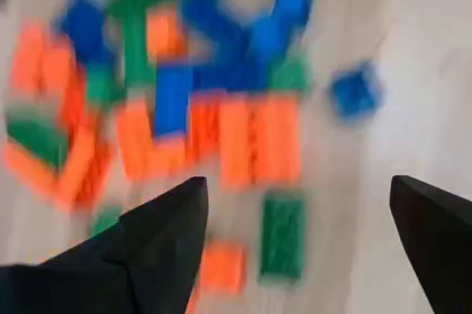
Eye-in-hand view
**Which side of the green block at [283, 205], left or right in the camera view, faces away from the blue brick at [356, 89]?**
Left.

**If x increases rightward in the image, is the image x of the green block at [283, 205] minus the image x of the blue brick at [356, 89] negative or positive?**
Negative.

**After a quarter turn clockwise of the image, which of the green block at [283, 205] or the orange block at [221, 279] lies closer to the right edge?**
The green block.

